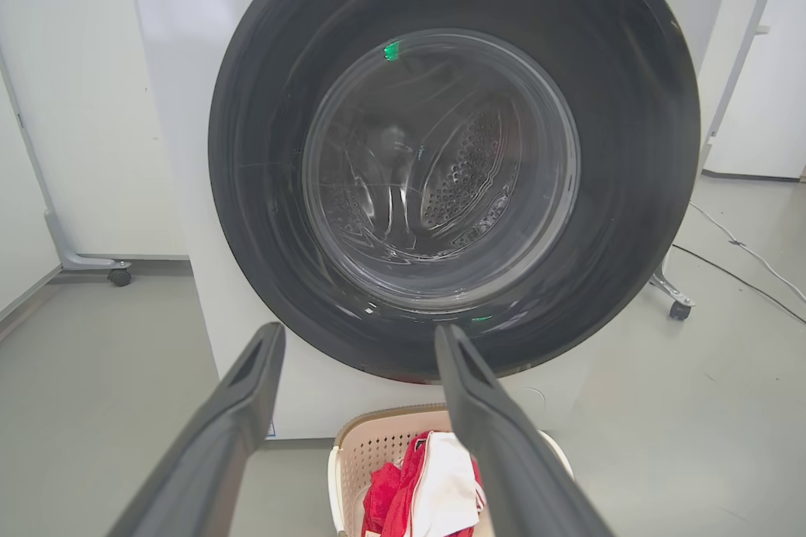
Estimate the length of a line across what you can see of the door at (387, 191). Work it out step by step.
Real span ~ 45.6 cm
Edges: (212, 191), (691, 191)
Span in the image = 691 - 212 = 479 px
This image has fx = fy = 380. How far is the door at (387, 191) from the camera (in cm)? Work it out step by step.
Depth = focal length * real span / span in the image = 380 * 45.6 / 479 = 36.2 cm
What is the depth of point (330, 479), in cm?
41.0
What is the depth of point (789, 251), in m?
1.50
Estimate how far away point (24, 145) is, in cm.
86.7
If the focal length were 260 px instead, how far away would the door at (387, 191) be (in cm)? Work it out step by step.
Depth = focal length * real span / span in the image = 260 * 45.6 / 479 = 24.8 cm
